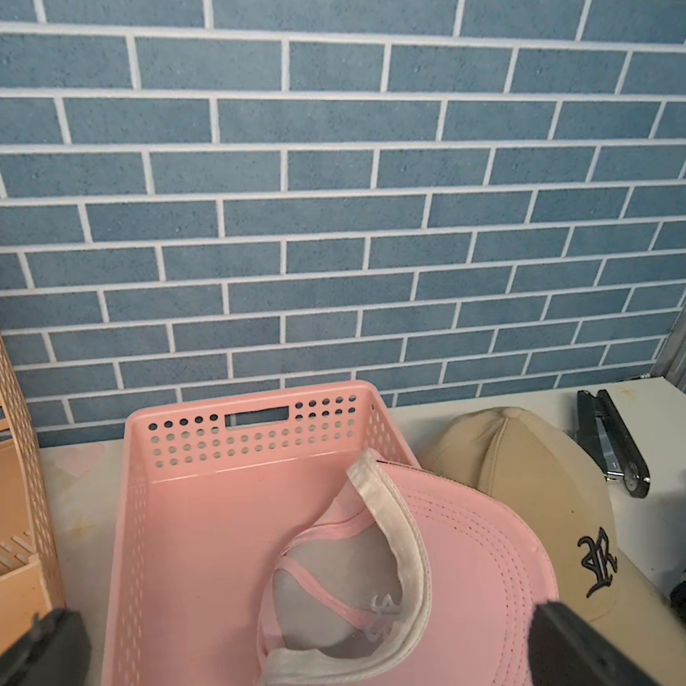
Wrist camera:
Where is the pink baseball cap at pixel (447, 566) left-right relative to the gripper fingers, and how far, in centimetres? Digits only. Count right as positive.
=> 9.5
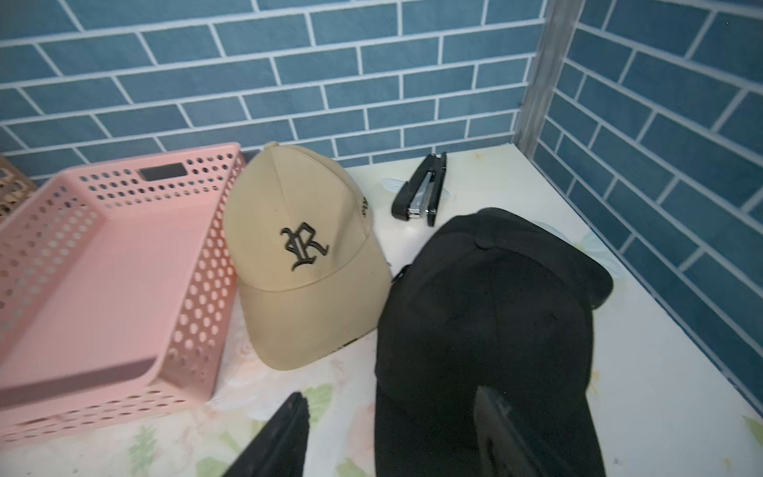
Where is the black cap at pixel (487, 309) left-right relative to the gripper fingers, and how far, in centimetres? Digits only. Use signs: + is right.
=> 7.2
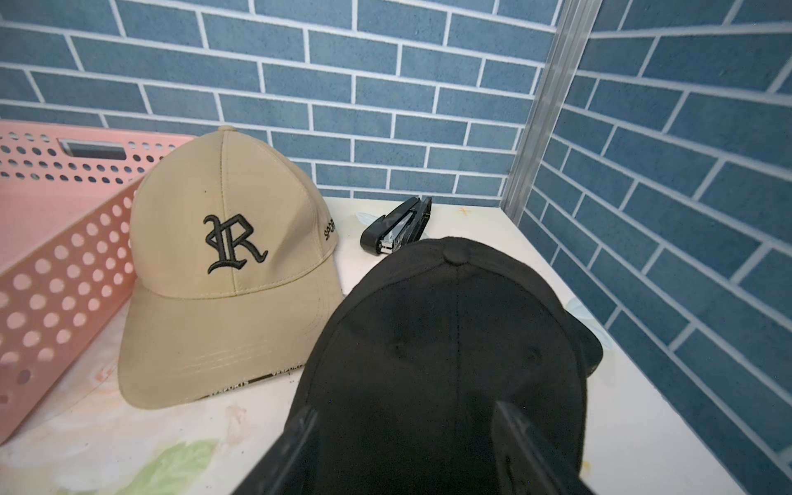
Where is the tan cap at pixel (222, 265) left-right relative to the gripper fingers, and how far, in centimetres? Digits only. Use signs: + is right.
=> -15.0
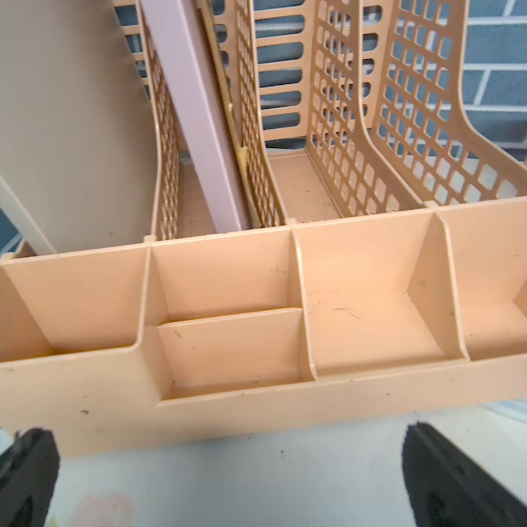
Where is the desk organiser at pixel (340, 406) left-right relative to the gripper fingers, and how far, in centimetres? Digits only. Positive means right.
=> 5.9
